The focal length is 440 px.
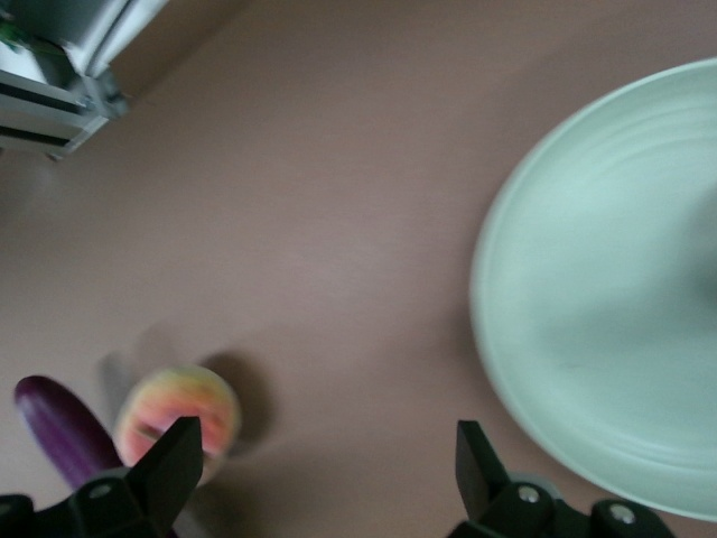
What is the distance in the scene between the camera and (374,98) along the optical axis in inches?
11.06

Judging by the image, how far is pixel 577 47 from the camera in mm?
243

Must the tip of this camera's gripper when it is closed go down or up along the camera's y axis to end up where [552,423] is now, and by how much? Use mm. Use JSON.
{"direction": "down", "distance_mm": 28}

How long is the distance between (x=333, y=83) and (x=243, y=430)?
0.862ft

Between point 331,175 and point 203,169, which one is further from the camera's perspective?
point 203,169

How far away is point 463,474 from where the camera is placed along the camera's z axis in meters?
0.137

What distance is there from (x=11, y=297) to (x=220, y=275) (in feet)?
0.746

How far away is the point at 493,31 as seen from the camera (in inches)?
10.06

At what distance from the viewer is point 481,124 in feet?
0.859

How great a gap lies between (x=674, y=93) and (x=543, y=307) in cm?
12.7

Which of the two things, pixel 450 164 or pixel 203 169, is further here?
pixel 203 169

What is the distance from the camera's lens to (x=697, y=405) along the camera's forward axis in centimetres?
23.4

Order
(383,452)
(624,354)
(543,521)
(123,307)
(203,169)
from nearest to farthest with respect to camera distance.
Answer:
(543,521), (624,354), (383,452), (203,169), (123,307)

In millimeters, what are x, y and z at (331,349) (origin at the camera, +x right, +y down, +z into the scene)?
(-21, 55, 305)

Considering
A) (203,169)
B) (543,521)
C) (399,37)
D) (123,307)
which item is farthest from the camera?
(123,307)

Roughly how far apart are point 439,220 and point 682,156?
0.435ft

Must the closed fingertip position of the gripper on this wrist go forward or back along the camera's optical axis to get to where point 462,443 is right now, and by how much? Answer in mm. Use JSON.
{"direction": "back", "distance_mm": 26}

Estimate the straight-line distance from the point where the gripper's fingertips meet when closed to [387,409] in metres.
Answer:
0.140

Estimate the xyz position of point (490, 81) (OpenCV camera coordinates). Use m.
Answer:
(0.077, -0.114, 0.258)

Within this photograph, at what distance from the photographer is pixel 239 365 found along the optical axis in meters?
0.330

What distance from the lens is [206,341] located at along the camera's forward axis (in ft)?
1.106

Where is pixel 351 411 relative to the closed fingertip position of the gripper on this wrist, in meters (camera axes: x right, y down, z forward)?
(0.004, 0.039, 0.140)

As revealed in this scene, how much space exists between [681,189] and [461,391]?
0.169 metres

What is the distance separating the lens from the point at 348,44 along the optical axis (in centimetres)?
28.4

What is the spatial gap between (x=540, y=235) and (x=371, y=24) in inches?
6.77

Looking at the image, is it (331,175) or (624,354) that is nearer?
(624,354)

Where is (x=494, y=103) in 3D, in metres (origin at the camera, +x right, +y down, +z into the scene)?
(0.080, -0.100, 0.259)
